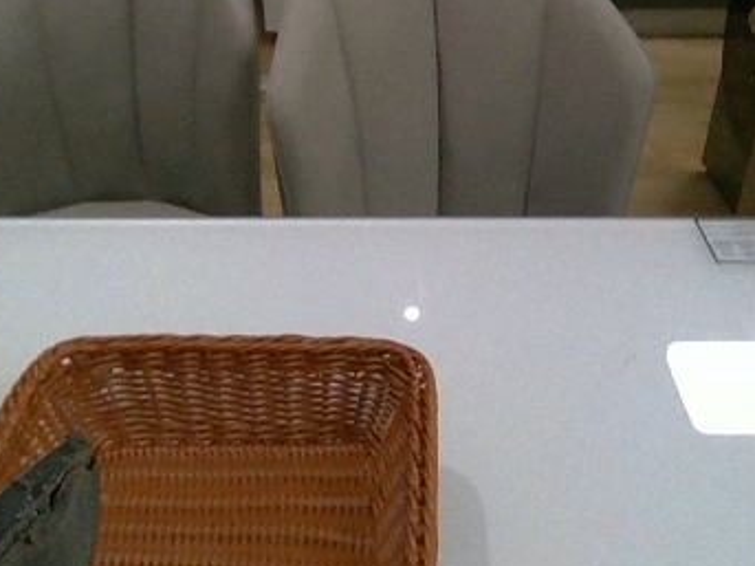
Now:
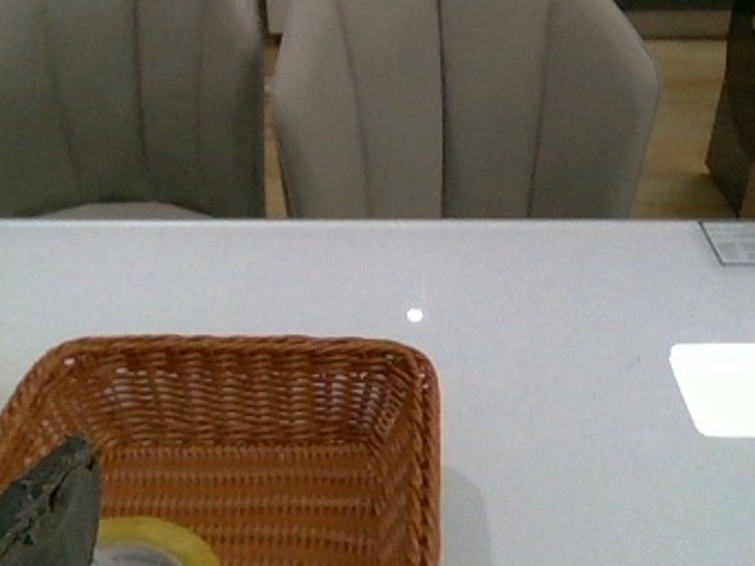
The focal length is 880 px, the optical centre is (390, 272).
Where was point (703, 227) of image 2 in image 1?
[699, 225]
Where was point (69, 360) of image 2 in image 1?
[65, 359]
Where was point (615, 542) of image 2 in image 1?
[612, 541]
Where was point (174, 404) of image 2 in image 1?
[171, 403]
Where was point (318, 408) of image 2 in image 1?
[315, 407]
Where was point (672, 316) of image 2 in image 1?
[669, 313]
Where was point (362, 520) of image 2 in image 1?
[359, 520]
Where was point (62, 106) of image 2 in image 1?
[58, 105]
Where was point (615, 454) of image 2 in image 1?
[612, 453]
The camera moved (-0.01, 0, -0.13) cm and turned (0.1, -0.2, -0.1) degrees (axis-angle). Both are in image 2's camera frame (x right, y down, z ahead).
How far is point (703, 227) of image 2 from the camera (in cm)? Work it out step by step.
Same point in image 1: (699, 225)
Lens distortion: small
Corrected for the turn = (699, 225) rotated by (-0.1, 0.2, 0.1) degrees = (703, 227)
Disparity in x = 703 − 703 = 0 px, too small to triangulate
Depth by eye ≈ 83.7 cm
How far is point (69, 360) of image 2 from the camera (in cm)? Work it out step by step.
Same point in image 1: (65, 359)
Lens distortion: small
Corrected for the turn = (65, 359) rotated by (-0.1, 0.2, 0.1) degrees = (68, 360)
Disparity in x = 68 − 69 = -1 px, too small to triangulate
Depth by eye ≈ 54.7 cm
